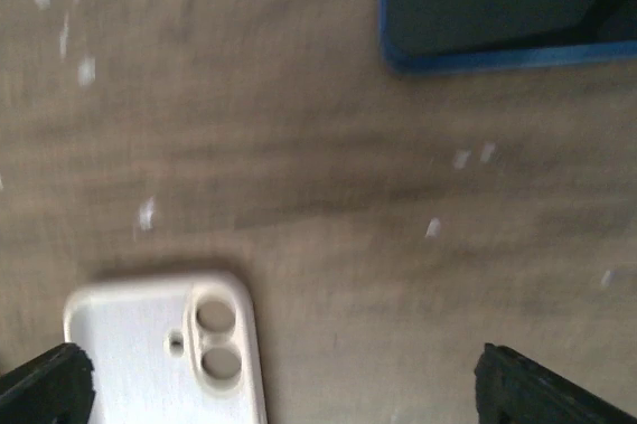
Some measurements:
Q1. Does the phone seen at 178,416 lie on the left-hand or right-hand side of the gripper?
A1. Hmm, left.

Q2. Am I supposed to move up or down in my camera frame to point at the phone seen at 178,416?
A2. Down, in its own frame.

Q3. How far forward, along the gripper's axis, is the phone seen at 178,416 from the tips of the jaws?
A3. About 0.047 m.

